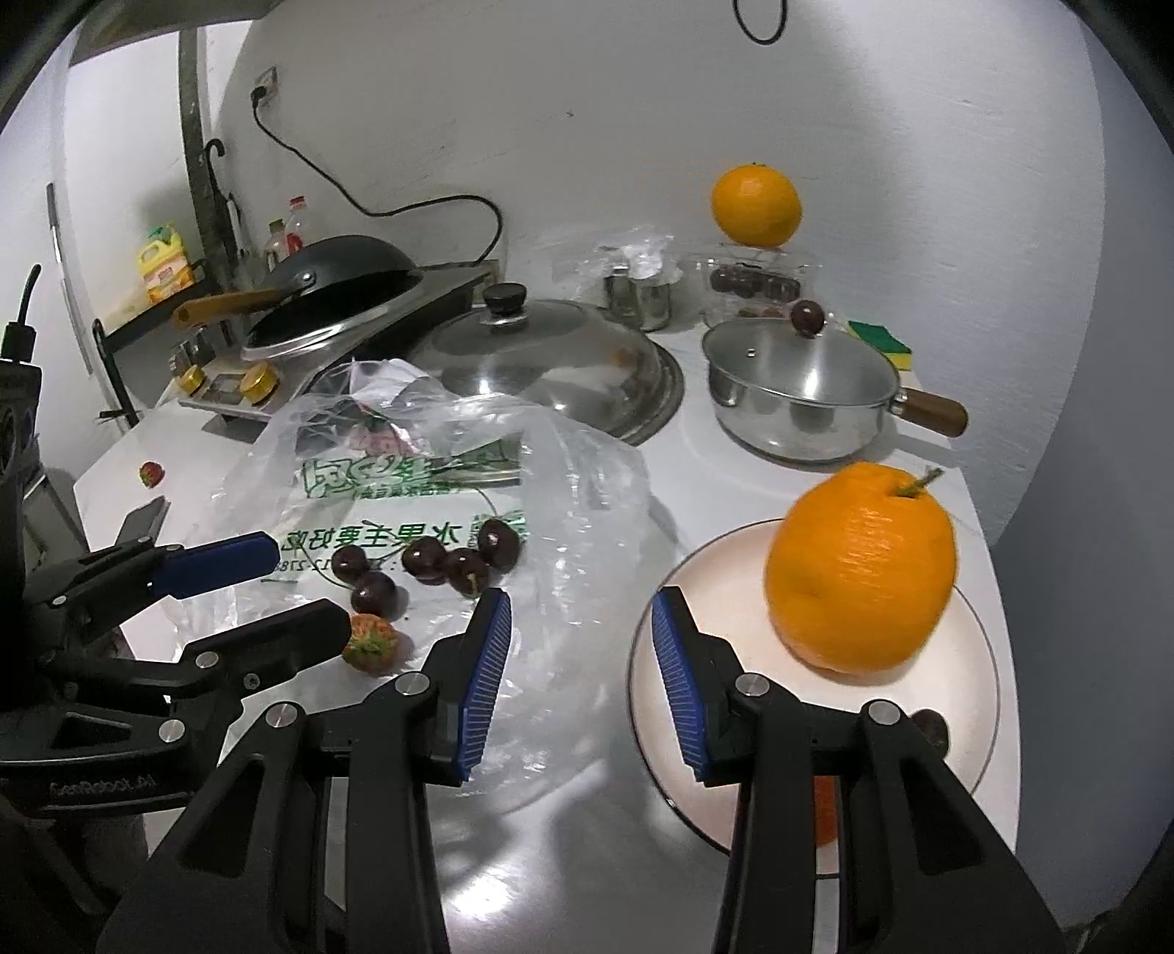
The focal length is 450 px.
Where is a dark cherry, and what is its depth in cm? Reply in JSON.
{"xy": [499, 544], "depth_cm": 25.5}
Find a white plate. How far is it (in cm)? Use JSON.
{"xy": [947, 674], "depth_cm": 15.9}
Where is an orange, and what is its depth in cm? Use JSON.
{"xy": [862, 564], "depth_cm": 14.3}
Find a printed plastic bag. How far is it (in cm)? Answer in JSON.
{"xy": [376, 459], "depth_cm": 33.6}
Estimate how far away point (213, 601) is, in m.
0.23
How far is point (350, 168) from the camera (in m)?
0.63
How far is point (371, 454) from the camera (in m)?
0.33
